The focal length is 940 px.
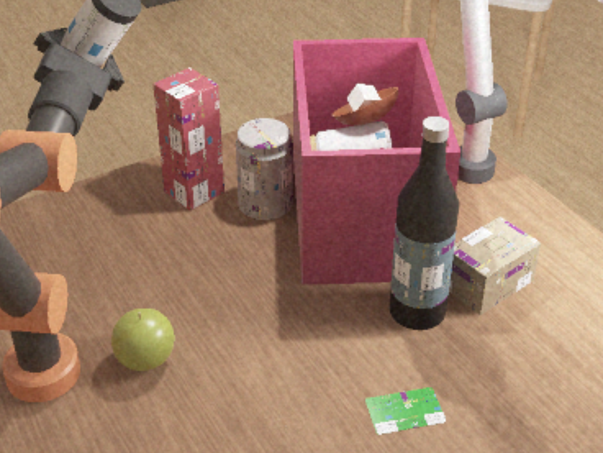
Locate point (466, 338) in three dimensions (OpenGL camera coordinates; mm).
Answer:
(214, -145, -1240)

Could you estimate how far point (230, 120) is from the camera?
2966mm

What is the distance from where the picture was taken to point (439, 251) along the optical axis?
1.167m

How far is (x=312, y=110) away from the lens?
1.473 m

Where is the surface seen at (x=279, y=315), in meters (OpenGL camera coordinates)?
(-0.029, -0.118, -1.271)

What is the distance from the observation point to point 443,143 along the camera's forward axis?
109.1 cm

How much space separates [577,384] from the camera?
118.1 cm

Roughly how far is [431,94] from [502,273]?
26.4 cm

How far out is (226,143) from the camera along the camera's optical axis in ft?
5.178

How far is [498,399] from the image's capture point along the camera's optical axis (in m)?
1.164

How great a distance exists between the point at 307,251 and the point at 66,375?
1.143ft

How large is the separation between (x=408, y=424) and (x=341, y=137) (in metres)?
0.430

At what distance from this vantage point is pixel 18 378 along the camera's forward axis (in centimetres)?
114.2

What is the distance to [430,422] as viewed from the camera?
1.136 m

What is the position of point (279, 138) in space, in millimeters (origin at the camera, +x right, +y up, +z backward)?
(-32, 127, -1352)
